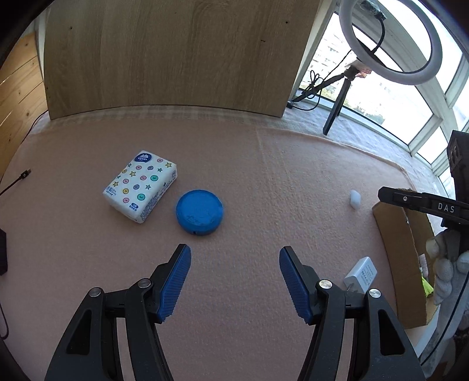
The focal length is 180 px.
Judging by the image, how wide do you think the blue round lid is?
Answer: It's about 49 millimeters across.
